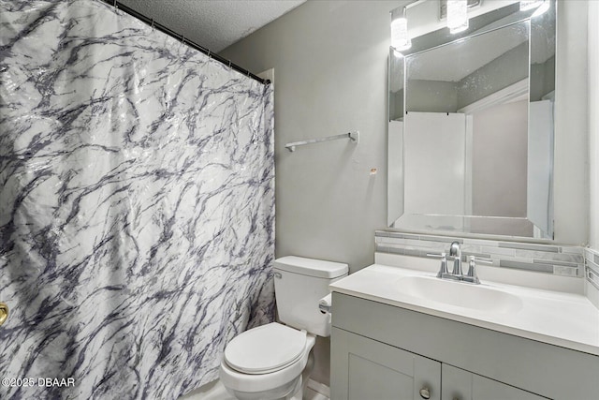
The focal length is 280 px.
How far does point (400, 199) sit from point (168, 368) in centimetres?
150

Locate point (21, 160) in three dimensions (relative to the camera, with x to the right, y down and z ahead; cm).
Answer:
(-100, -14, 102)

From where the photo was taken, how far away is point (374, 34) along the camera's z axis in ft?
5.15

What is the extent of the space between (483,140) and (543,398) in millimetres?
967

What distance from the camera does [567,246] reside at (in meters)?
1.09

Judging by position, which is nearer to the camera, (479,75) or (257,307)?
(479,75)

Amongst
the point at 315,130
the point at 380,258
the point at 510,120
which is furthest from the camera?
the point at 315,130

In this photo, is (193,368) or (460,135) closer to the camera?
(460,135)

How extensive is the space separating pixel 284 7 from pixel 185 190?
4.60 feet

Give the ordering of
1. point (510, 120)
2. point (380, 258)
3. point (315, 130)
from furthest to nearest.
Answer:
point (315, 130) > point (380, 258) > point (510, 120)

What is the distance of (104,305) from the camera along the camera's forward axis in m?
1.22

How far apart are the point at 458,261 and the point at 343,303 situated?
0.55 meters

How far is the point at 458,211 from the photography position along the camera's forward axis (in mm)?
1341

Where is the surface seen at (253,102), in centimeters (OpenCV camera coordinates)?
(-32, -67, 195)

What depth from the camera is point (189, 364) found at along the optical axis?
156cm

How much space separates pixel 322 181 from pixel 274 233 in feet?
1.85

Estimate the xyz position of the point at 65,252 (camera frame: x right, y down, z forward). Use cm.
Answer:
(-92, 21, 111)

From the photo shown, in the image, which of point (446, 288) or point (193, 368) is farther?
point (193, 368)

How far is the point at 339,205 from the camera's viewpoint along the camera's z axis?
173cm

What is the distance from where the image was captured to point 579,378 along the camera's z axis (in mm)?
734

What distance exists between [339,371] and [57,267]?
119 cm

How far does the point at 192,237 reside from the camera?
1.57m

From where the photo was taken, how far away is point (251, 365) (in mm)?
1311
